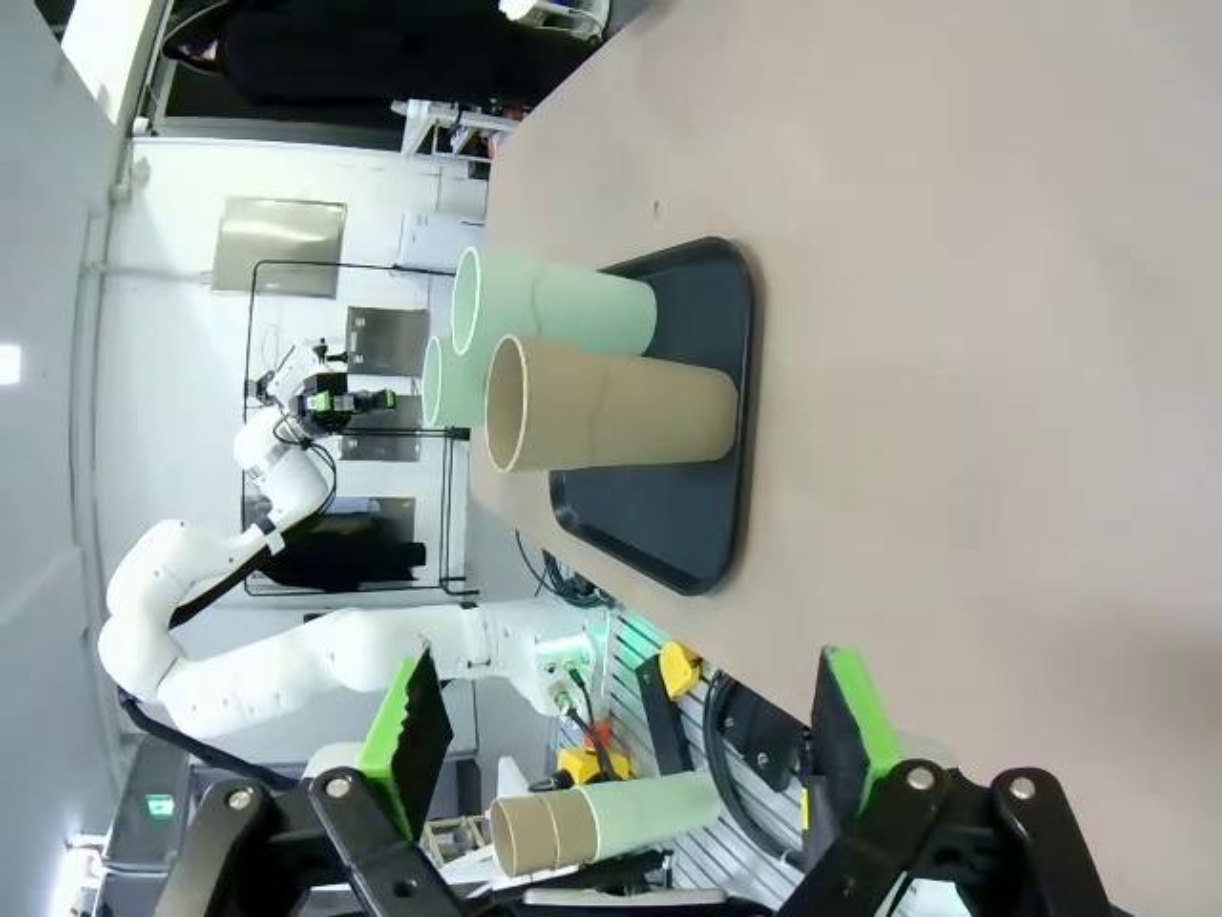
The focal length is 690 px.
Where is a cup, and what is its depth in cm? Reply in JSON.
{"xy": [562, 409], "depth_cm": 40.0}
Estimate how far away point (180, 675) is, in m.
0.775
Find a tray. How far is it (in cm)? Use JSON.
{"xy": [669, 520], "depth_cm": 54.6}
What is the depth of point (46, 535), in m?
2.654
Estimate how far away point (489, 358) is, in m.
0.525
